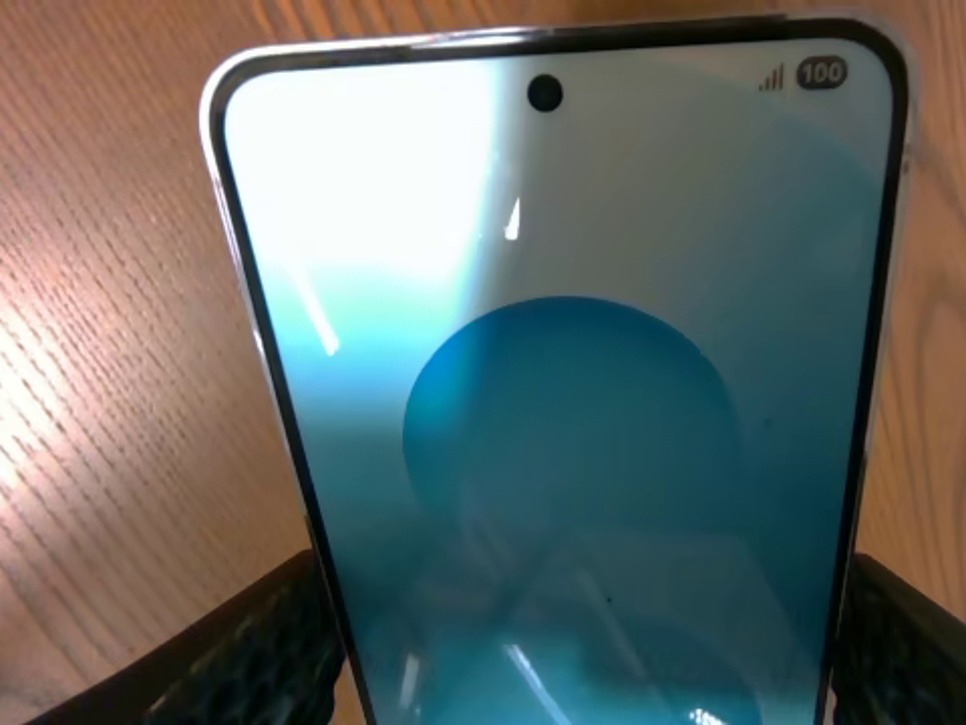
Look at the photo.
<question>Q: in the gripper's own frame, how should the end effector translate to align with the phone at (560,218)?
[A] 0.1 cm left / 5.5 cm up
[B] 0.1 cm left / 5.5 cm down</question>
<answer>[A] 0.1 cm left / 5.5 cm up</answer>
